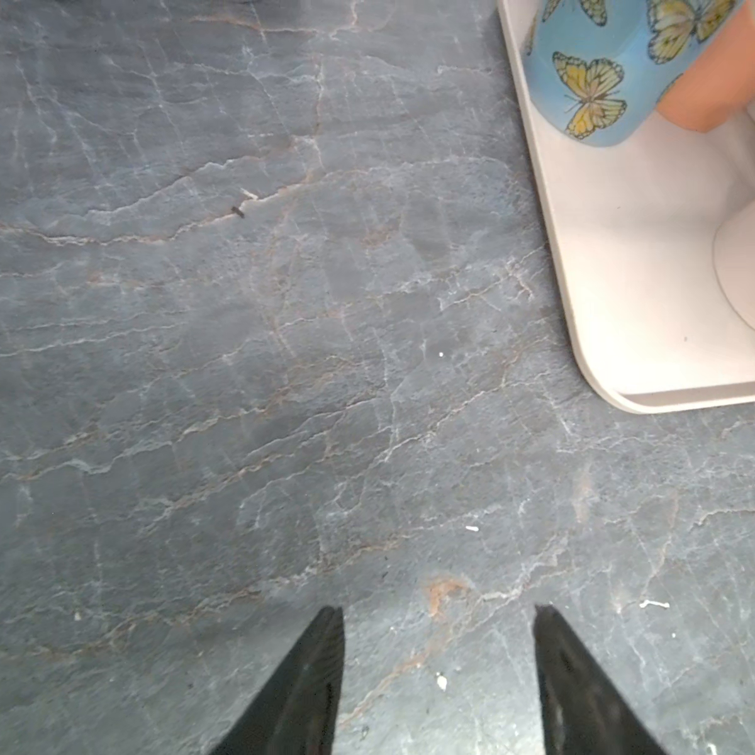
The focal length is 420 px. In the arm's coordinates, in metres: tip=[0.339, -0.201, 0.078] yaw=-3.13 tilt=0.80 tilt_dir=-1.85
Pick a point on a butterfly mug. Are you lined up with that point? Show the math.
Butterfly mug: at (605, 53)
Spot straight below the gripper: (381, 584)
Offset right in the image ≈ 0.092 m
Offset up in the image ≈ 0.222 m
Image right, in the arm's axes = (cos(yaw), sin(yaw)) = (cos(-3.13), sin(-3.13)) = (-1.000, -0.012)
Image up, in the arm's axes = (-sin(yaw), cos(yaw)) = (0.012, -1.000)
Move = offset right · image right + offset up · image up = 0.092 · (-1.000, -0.012) + 0.222 · (0.012, -1.000) = (-0.089, -0.223) m
New position = tip + move = (0.339, -0.201) + (-0.089, -0.223) = (0.250, -0.424) m
Length of the move = √((-0.089)² + (-0.223)²) = 0.240 m
Lined up (within 0.02 m)? 0.240 ≥ 0.02, so no
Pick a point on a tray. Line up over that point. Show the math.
Tray: at (639, 200)
Spot straight below the gripper: (381, 584)
Offset right in the image ≈ 0.144 m
Offset up in the image ≈ 0.189 m
Image right, in the arm's axes = (cos(yaw), sin(yaw)) = (cos(-3.13), sin(-3.13)) = (-1.000, -0.012)
Image up, in the arm's axes = (-sin(yaw), cos(yaw)) = (0.012, -1.000)
Move = offset right · image right + offset up · image up = 0.144 · (-1.000, -0.012) + 0.189 · (0.012, -1.000) = (-0.142, -0.191) m
New position = tip + move = (0.339, -0.201) + (-0.142, -0.191) = (0.197, -0.392) m
Length of the move = √((-0.142)² + (-0.191)²) = 0.238 m
Lined up to begin with (within 0.02 m)? 0.238 ≥ 0.02, so no
